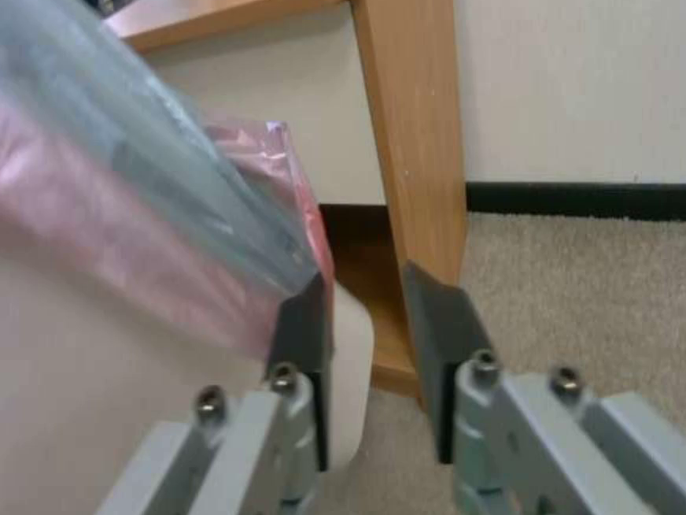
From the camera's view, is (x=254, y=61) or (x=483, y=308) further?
(x=483, y=308)

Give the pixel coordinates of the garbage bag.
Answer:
(159, 206)

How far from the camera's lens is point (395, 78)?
1.193 ft

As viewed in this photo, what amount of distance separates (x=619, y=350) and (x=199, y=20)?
62.2cm

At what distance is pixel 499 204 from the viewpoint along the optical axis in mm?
753

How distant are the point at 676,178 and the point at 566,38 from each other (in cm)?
27.9

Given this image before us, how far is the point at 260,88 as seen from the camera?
381mm

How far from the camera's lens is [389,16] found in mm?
344

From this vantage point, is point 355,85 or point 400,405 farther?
point 400,405

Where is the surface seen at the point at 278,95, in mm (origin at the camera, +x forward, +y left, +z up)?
(377, 63, 121)

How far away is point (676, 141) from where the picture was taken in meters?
0.615

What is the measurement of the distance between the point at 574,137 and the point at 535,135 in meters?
0.063

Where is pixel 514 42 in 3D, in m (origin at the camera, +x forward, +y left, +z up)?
(0.615, -0.278, 0.263)

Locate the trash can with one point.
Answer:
(352, 370)

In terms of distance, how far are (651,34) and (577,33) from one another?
9.5cm

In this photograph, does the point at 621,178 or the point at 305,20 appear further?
the point at 621,178

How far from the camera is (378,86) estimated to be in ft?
1.090

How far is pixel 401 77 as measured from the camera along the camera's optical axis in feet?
1.252

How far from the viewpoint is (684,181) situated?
645 millimetres
